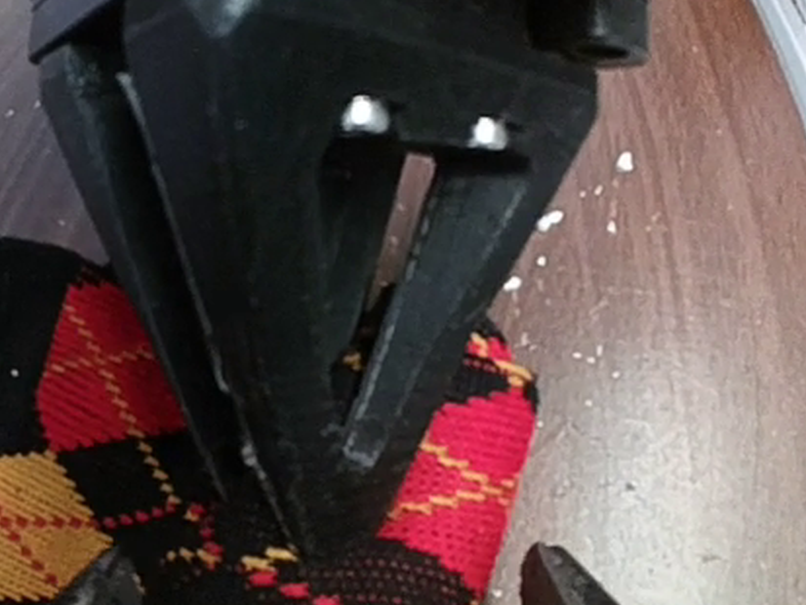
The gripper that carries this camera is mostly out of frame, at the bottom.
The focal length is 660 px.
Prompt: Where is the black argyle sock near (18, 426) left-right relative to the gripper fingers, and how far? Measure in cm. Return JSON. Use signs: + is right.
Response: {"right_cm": -6.6}

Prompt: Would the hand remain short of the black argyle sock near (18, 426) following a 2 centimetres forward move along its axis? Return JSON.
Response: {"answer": true}

